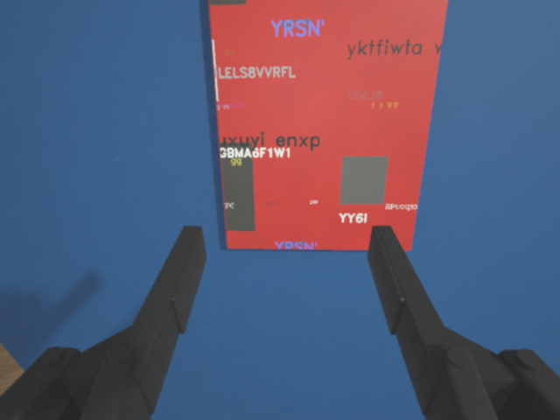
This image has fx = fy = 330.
est. distance pixel (97,65) to the book at (323,117) - 7 in
est. distance pixel (361,378) to pixel (493,113) - 10 in
est. distance pixel (243,191) to pixel (401,59) - 6 in
est. distance pixel (238,50) to pixel (390,63) - 4 in
